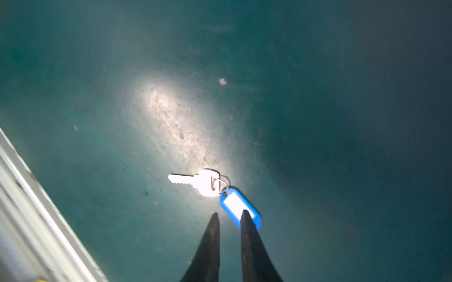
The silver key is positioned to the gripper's left.
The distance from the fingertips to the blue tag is 6.2 centimetres.
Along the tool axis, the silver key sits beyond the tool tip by 5.7 centimetres.
